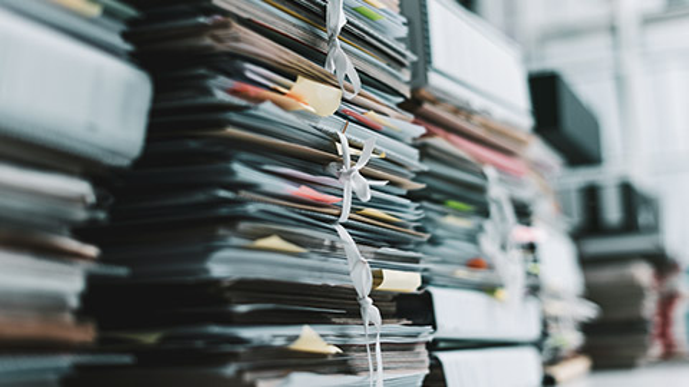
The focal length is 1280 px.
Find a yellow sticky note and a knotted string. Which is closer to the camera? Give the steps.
Yellow sticky note: pixel (277, 245), depth ≈ 133.9 cm
Knotted string: pixel (355, 175), depth ≈ 150.8 cm
Comparison: 133.9 < 150.8
Closer to the camera: yellow sticky note
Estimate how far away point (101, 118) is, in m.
1.265
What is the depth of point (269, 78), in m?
1.378
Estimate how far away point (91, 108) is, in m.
1.252
